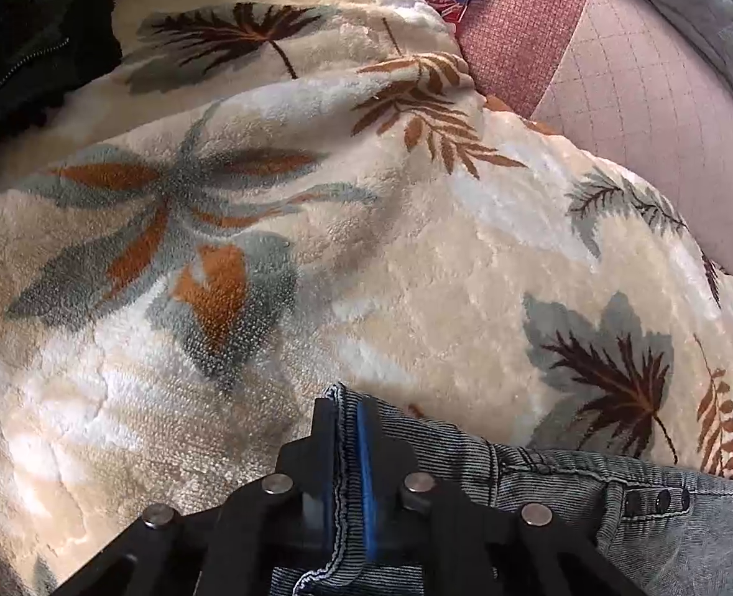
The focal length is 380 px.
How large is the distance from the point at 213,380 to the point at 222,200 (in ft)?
0.27

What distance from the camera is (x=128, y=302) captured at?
0.411 ft

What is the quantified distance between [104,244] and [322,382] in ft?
0.34

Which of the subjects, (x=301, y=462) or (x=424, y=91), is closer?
(x=301, y=462)

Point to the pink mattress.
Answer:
(653, 101)

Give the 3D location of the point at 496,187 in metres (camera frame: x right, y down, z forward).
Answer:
(0.083, -0.070, 0.227)

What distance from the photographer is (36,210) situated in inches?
4.23

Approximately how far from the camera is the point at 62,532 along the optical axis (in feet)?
0.25

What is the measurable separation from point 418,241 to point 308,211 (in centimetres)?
5.7

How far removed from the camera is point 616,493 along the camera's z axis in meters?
0.14

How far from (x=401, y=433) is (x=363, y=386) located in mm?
24

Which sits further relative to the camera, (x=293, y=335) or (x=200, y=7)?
(x=200, y=7)

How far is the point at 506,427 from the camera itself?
0.15m

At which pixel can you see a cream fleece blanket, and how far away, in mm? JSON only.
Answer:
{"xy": [217, 256], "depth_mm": 135}

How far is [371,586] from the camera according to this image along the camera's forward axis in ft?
0.33

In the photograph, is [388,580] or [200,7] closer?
[388,580]

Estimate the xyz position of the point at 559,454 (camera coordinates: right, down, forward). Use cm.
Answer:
(8.6, 6.7, 14.3)

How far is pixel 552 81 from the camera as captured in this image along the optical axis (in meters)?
0.29

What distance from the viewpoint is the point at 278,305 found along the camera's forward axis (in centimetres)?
13.5
